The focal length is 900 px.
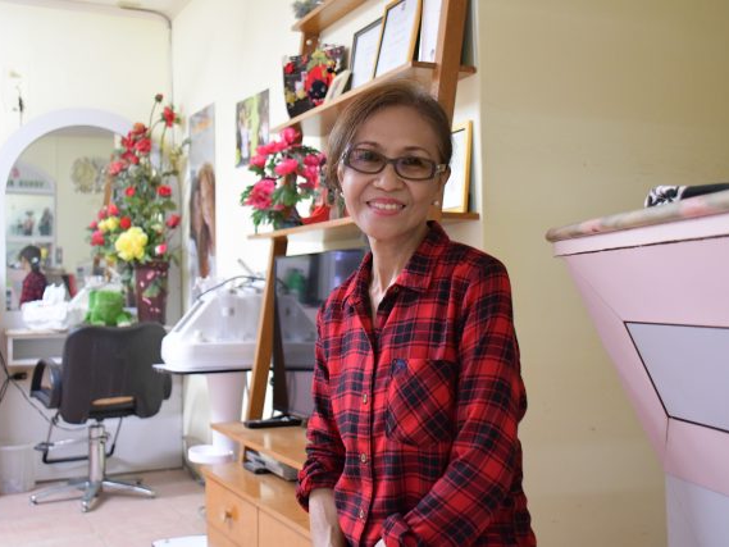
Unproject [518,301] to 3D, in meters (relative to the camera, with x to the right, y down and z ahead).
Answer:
(0.41, 0.08, 2.42)

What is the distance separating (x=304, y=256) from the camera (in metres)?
3.03

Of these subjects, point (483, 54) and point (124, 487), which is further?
point (124, 487)

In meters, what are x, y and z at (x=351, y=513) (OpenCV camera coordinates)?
(-0.02, 0.36, 1.36)

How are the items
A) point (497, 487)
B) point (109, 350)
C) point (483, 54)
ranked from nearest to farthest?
1. point (497, 487)
2. point (483, 54)
3. point (109, 350)

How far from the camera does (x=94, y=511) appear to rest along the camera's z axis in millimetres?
4538

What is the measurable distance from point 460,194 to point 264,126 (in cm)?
188

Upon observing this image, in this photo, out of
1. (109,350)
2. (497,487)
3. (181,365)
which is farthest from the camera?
(109,350)

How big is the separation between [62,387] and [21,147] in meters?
1.67

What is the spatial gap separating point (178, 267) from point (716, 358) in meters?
4.44

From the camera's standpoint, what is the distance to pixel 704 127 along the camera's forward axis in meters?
2.67

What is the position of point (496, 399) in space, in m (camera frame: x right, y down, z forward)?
(0.18, 0.17, 1.22)

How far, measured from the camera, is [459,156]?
2452mm

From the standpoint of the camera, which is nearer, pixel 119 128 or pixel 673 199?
pixel 673 199

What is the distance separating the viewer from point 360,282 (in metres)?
1.45

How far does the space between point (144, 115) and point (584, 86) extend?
149 inches

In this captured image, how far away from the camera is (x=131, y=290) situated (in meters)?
5.49

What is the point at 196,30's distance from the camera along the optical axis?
17.1ft

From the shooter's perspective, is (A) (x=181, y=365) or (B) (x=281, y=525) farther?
(A) (x=181, y=365)

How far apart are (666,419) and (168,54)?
15.4 ft

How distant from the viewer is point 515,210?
7.98ft

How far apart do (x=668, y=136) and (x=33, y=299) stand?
398 centimetres

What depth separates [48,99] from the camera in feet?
17.9
